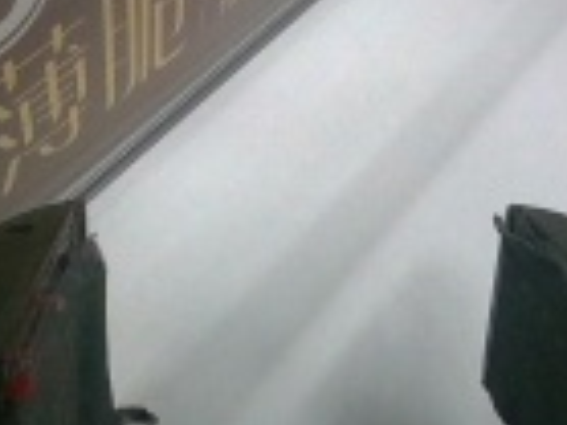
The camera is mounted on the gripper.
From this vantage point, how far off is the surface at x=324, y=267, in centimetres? 13.3 centimeters
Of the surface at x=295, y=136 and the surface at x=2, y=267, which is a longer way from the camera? the surface at x=295, y=136
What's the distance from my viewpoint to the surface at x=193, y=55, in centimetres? 14.0 centimeters
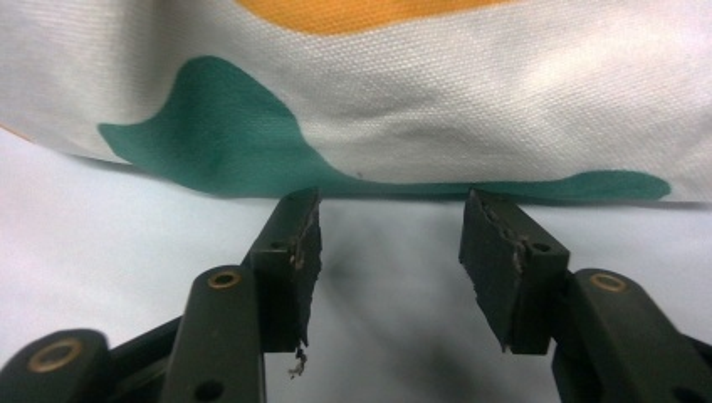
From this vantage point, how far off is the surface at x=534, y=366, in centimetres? 9.9 centimeters
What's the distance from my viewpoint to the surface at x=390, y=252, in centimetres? 12.0 centimeters
